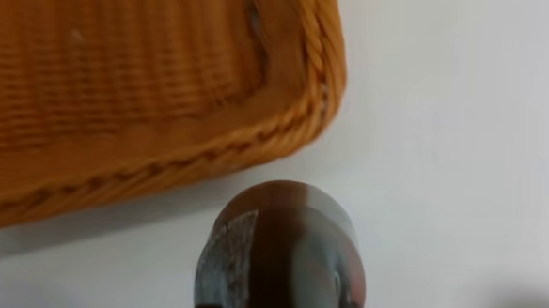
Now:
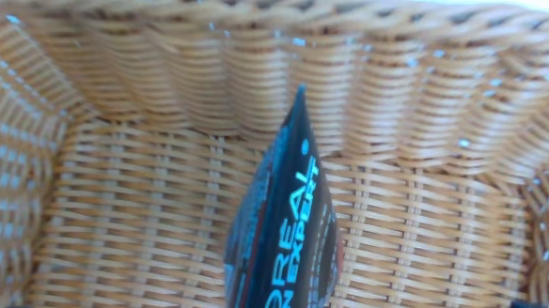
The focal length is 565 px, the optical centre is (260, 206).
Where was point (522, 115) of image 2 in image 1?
out of view
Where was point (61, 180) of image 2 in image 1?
out of view
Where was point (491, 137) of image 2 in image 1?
out of view
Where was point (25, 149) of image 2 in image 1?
out of view
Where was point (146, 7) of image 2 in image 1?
out of view
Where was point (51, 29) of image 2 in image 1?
out of view
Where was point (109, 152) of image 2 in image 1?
out of view
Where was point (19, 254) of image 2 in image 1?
out of view
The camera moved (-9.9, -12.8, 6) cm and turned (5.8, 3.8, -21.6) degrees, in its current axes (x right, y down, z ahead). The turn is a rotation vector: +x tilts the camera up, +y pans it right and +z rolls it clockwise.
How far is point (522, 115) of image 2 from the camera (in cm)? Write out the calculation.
Match in image 1: out of view, so can't triangulate
Depth ≈ 21.4 cm
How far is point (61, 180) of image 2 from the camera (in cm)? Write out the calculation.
Match in image 1: out of view, so can't triangulate
Depth ≈ 27.2 cm
